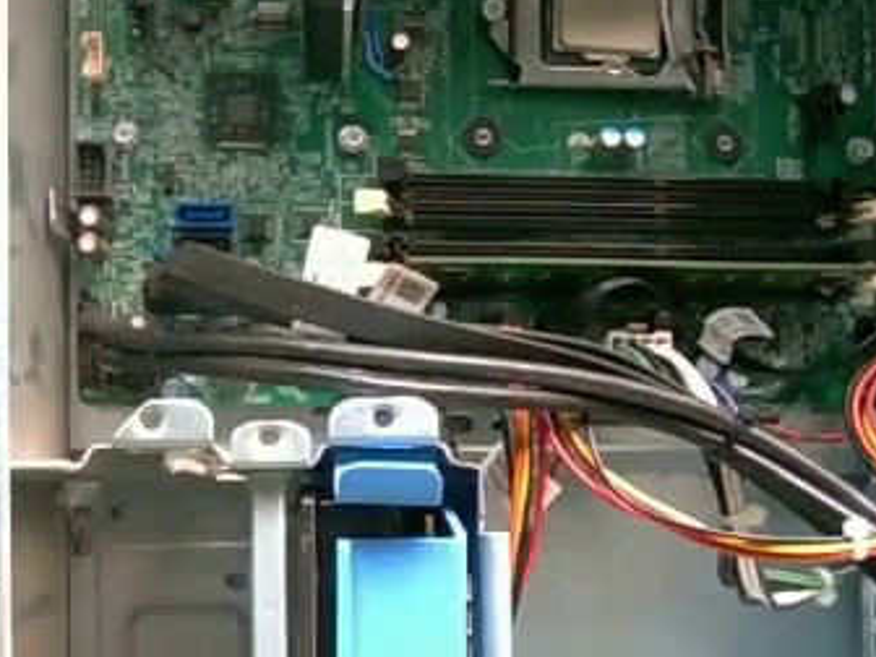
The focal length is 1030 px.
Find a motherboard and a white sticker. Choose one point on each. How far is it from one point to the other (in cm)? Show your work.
Motherboard: at (572, 76), depth: about 30.5 cm
White sticker: at (728, 327), depth: about 29.6 cm
Offset in the image plane: about 8.7 cm
Depth offset = 30.5 - 29.6 = 0.9 cm
Total distance = sqrt(offset in the image plane^2 + depth offset^2) = sqrt(8.7^2 + 0.9^2) = 8.7 cm
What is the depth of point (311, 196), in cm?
30.1
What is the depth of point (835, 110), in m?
0.31
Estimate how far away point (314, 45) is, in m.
0.26
